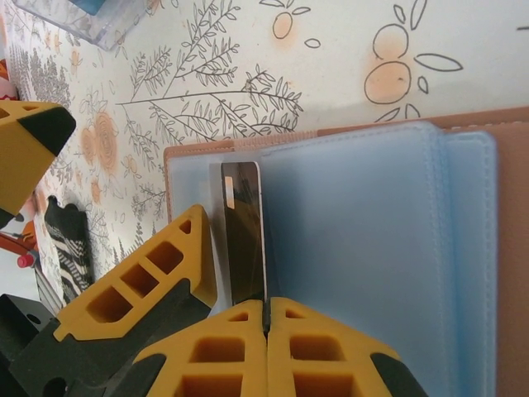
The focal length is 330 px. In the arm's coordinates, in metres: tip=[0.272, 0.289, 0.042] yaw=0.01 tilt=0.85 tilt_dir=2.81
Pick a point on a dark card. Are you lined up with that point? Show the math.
Dark card: pixel (244, 240)
Where the gripper would land if it went straight down: (317, 290)
Offset right in the picture ≈ -0.022 m
Offset up in the picture ≈ 0.015 m
Picture right, in the arm's axes = (cos(yaw), sin(yaw)) = (cos(0.01), sin(0.01)) = (1.000, 0.010)
Picture up, in the arm's axes = (-sin(yaw), cos(yaw)) = (-0.010, 1.000)
Move = offset right × picture right + offset up × picture up = -0.022 × (1.000, 0.010) + 0.015 × (-0.010, 1.000) = (-0.022, 0.015) m
Goal = tip + move = (0.272, 0.289) + (-0.022, 0.015) = (0.250, 0.304) m
Distance to move = √((-0.022)² + 0.015²) = 0.027 m
Lined up (within 0.02 m)? 0.027 ≥ 0.02, so no
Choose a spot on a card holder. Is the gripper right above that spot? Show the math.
Card holder: pixel (355, 248)
Where the gripper would land if it went straight down: (317, 290)
Offset right in the picture ≈ 0.014 m
Offset up in the picture ≈ 0.018 m
Picture right, in the arm's axes = (cos(yaw), sin(yaw)) = (cos(0.01), sin(0.01)) = (1.000, 0.010)
Picture up, in the arm's axes = (-sin(yaw), cos(yaw)) = (-0.010, 1.000)
Move = offset right × picture right + offset up × picture up = 0.014 × (1.000, 0.010) + 0.018 × (-0.010, 1.000) = (0.014, 0.018) m
Goal = tip + move = (0.272, 0.289) + (0.014, 0.018) = (0.286, 0.307) m
Distance to move = √(0.014² + 0.018²) = 0.023 m
Lined up (within 0.02 m)? 0.023 ≥ 0.02, so no
